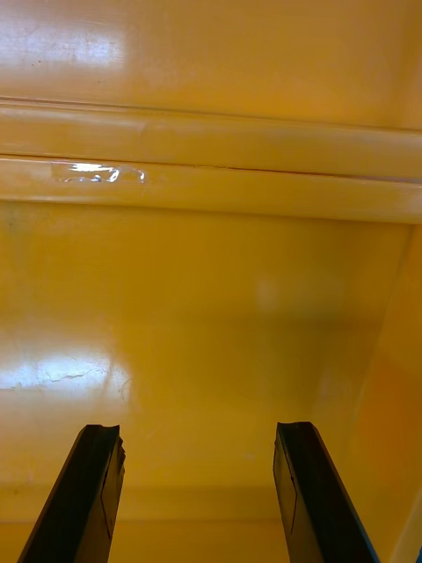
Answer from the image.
Find the depth of point column 260, row 447. (Unit: inches) Number only.
10.0
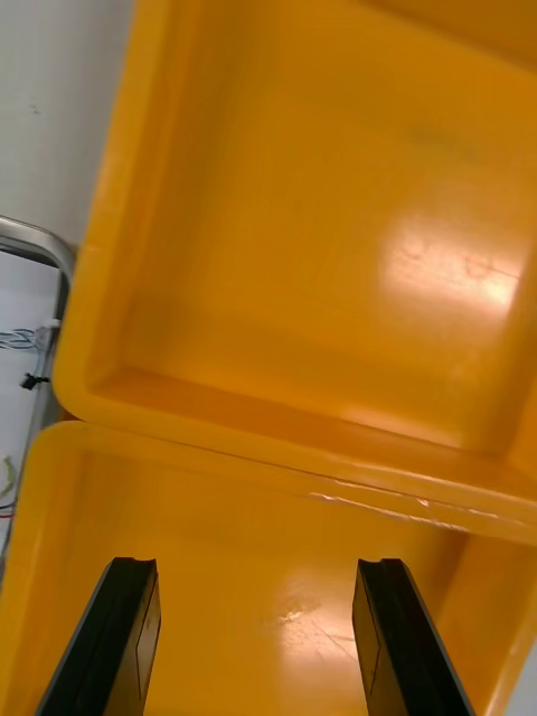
Find the depth of point column 397, row 118. (Unit: inches) Number only.
11.4
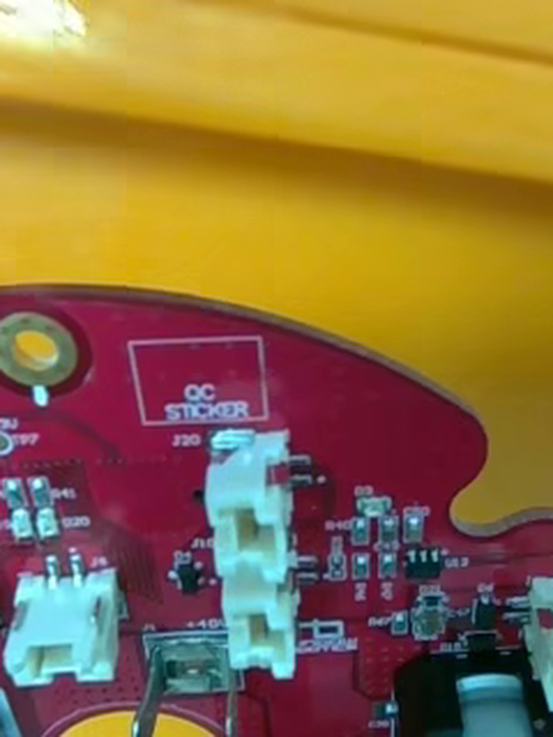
Find the depth of point column 468, row 130. (Unit: inches) Number only.
5.1
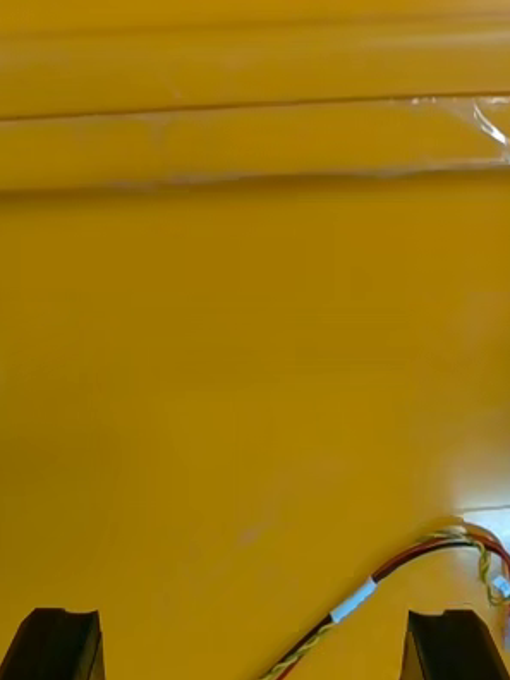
Find the depth of point column 287, row 62. (Unit: inches) Number only.
5.6
